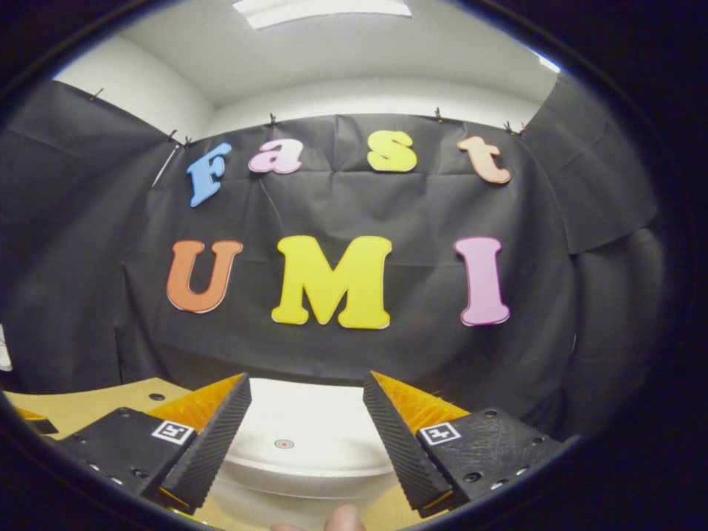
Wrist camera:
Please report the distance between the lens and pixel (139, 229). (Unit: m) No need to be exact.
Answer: 0.73
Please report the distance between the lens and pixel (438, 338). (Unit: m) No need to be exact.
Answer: 0.60
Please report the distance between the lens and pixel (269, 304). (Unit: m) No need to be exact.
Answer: 0.68
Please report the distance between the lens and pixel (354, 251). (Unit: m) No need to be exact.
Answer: 0.70
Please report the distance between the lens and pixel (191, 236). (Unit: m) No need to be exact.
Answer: 0.75
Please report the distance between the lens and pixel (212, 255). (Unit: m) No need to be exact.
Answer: 0.72
